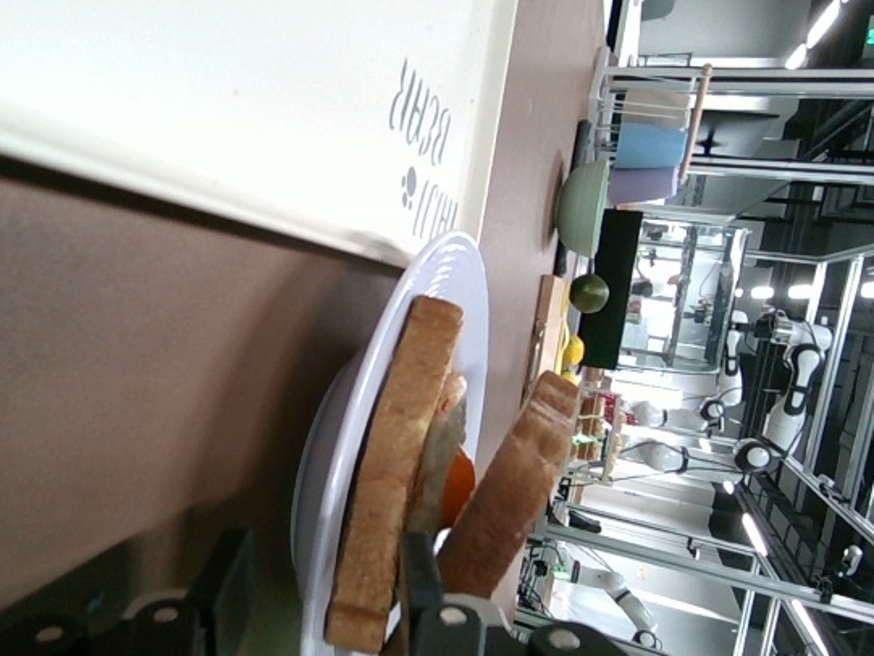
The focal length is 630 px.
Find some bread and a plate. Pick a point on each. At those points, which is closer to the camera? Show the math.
Bread: at (369, 545), depth ≈ 19.5 cm
Plate: at (448, 270), depth ≈ 26.0 cm
Depths: 19.5 < 26.0
Closer to the camera: bread
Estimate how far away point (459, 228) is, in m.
0.381
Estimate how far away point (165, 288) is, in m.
0.144
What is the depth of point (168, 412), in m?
0.153
